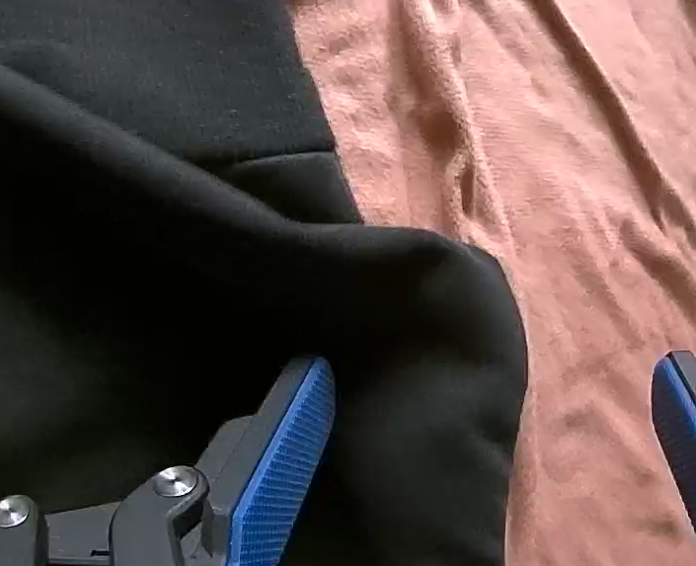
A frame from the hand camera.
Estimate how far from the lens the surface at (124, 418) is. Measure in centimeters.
The range from the camera to the surface at (124, 418) is 11.9 centimeters.
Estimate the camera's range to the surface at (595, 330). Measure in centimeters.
Looking through the camera, the surface at (595, 330) is about 22.8 centimeters away.
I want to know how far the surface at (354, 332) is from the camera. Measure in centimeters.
The estimated depth of the surface at (354, 332) from the camera is 12.9 centimeters.
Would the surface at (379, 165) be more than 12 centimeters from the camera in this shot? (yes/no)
yes
